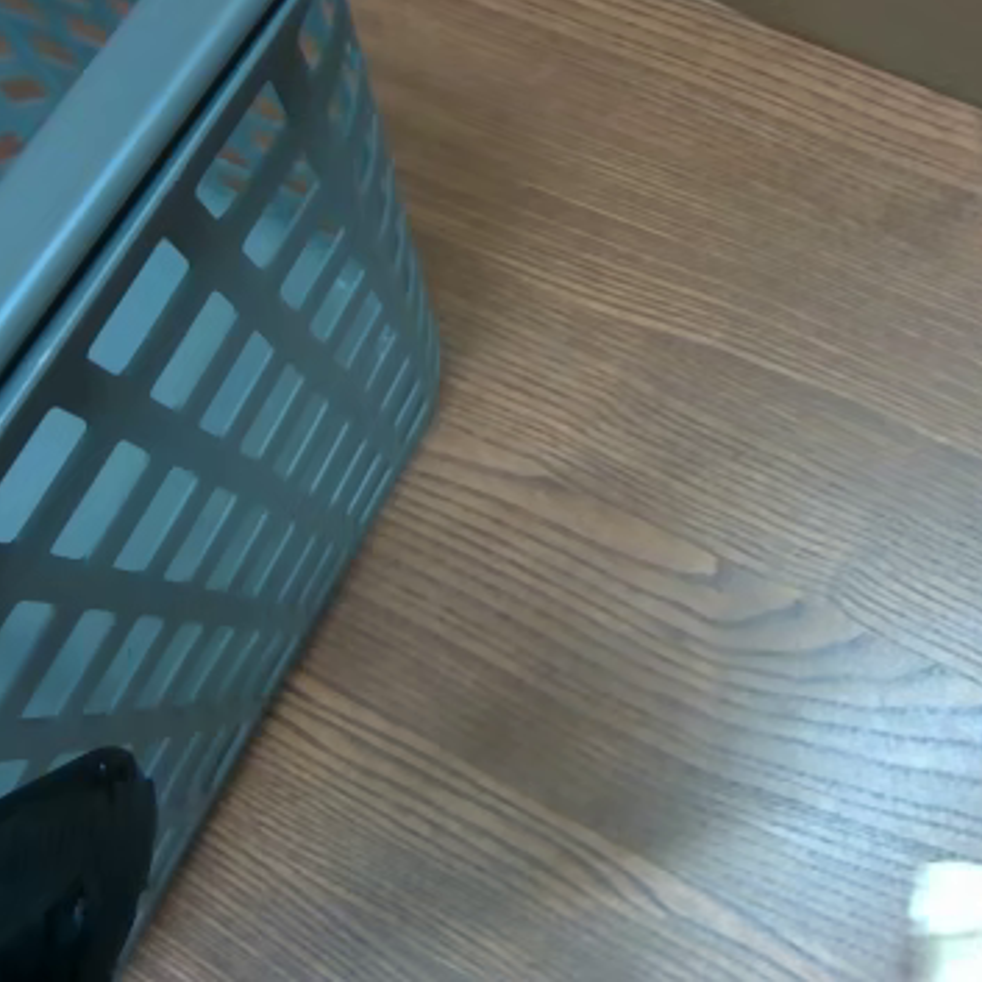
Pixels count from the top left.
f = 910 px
Compute the distance along the gripper's forward axis from the finger tips to the grey basket at (70,493).

~7.7 cm.

The grey basket at (70,493) right of the gripper?

No.

